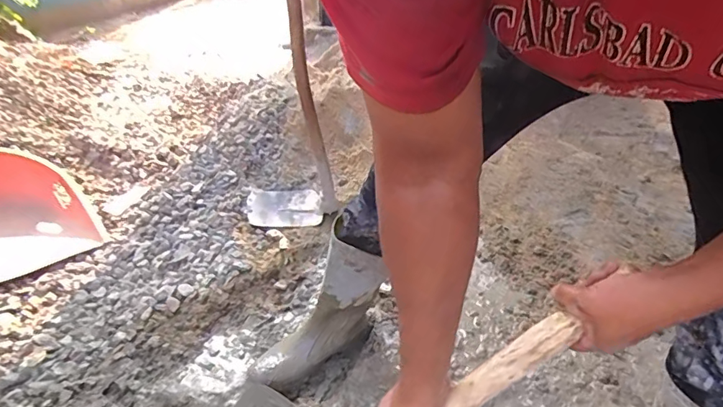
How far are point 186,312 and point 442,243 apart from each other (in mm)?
903

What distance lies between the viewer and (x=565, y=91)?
1.895 feet

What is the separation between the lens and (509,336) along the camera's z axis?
969mm

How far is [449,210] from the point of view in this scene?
402mm

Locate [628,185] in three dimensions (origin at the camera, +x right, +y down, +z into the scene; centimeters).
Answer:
(91.0, -6.0, 151.6)

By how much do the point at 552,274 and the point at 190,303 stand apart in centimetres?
88.9

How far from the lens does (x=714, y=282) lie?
360 mm

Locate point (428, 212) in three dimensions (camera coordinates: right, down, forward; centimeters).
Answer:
(5.9, 0.8, 40.3)

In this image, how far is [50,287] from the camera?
121.5 cm

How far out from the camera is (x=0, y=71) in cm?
236.1

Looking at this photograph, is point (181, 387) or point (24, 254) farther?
point (24, 254)

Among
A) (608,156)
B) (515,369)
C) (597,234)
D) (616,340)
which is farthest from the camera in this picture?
(608,156)

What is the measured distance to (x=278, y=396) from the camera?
883mm

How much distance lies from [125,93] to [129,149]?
95.0cm

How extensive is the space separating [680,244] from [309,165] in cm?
123.5

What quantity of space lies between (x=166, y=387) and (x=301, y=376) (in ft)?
0.911

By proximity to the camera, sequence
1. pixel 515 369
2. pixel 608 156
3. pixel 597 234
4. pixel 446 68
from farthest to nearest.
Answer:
pixel 608 156
pixel 597 234
pixel 515 369
pixel 446 68

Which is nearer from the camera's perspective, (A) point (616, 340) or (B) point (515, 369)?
(A) point (616, 340)

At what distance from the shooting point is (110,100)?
2527 mm

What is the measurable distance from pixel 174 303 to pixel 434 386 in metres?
0.846

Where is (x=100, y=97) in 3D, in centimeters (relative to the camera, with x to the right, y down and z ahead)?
(-129.8, -53.2, 257.0)

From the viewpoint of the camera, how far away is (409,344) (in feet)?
1.486
